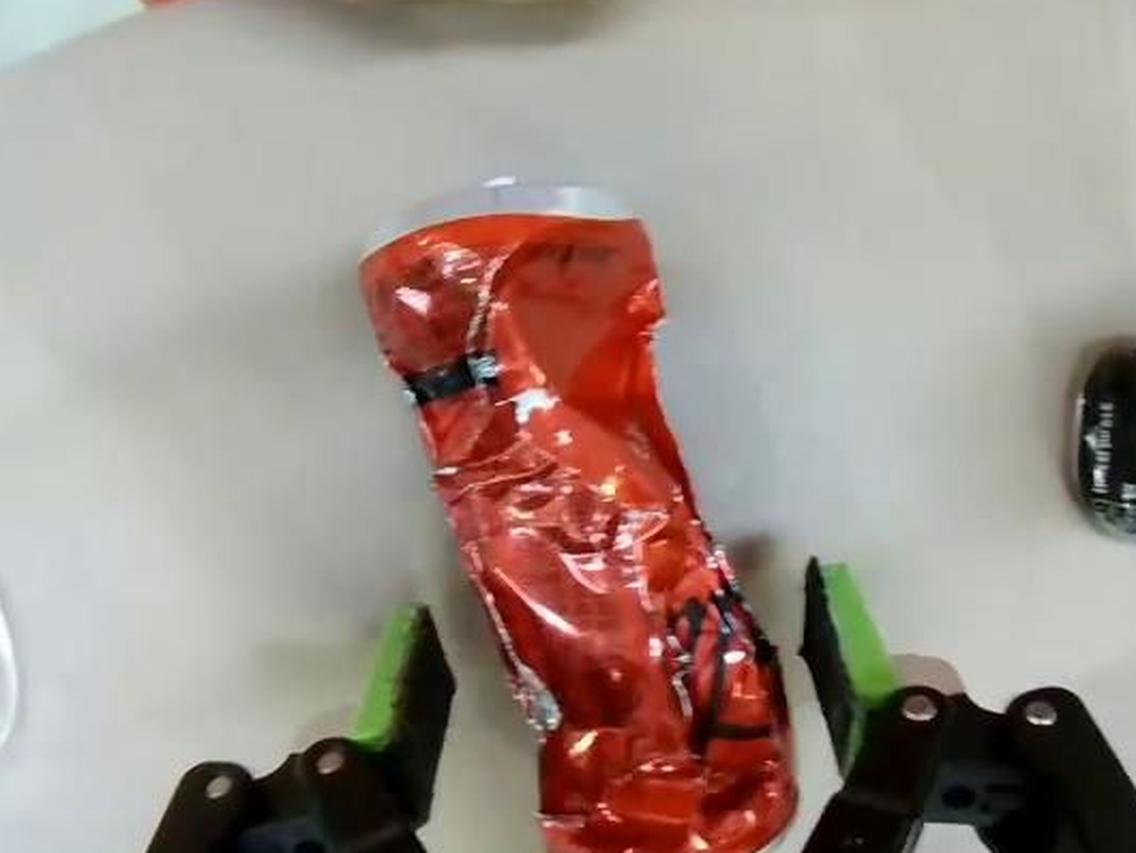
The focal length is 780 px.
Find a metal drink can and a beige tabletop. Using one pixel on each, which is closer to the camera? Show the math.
Metal drink can: pixel (571, 569), depth ≈ 12.6 cm
Beige tabletop: pixel (922, 206), depth ≈ 17.0 cm
Comparison: 12.6 < 17.0
Closer to the camera: metal drink can
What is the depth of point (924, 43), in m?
0.17
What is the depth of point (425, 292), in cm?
12.7
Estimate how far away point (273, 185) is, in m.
0.16
